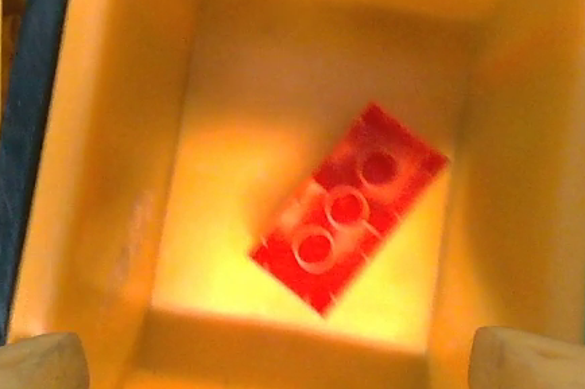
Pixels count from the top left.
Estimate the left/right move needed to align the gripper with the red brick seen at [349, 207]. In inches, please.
Right by 0.9 in.
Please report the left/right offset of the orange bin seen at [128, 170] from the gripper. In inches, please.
Left by 1.5 in.
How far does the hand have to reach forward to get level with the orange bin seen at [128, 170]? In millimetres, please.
57 mm.
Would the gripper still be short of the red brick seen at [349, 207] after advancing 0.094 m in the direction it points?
No.
